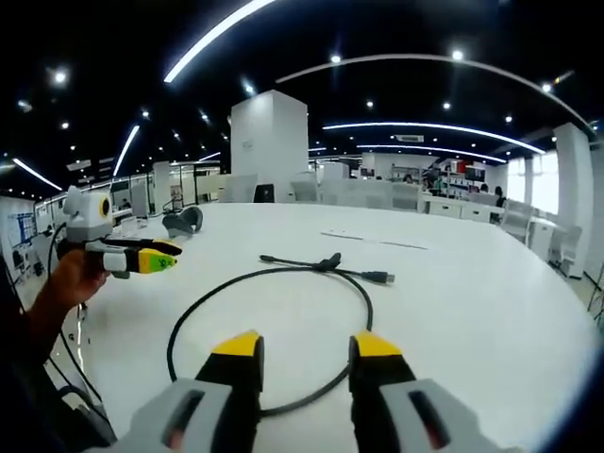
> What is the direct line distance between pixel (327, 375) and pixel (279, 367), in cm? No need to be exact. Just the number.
4
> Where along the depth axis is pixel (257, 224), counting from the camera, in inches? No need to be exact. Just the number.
29
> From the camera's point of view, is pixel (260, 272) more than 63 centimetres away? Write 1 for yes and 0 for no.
0
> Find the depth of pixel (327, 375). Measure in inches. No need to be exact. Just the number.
5
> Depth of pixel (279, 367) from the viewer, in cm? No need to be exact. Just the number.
15
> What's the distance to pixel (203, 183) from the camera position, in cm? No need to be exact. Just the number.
592
